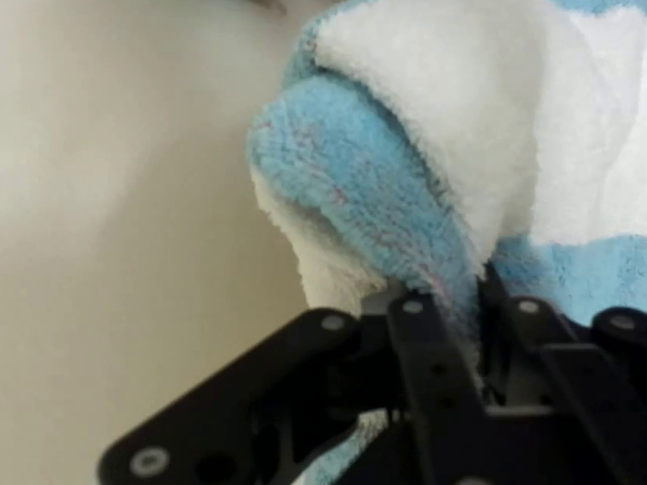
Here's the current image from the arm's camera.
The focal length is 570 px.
closest to lens, the spot at 166,7 or the spot at 425,282 = spot at 425,282
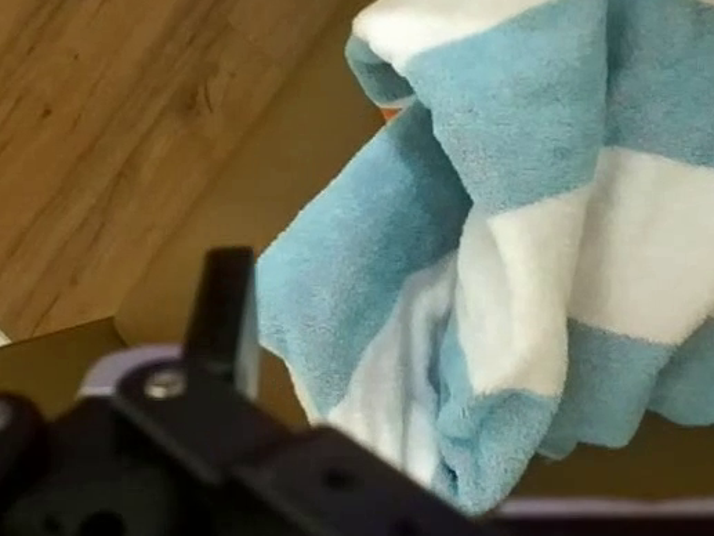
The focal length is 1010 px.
closest to lens, the spot at 321,170 or the spot at 307,28 = spot at 321,170
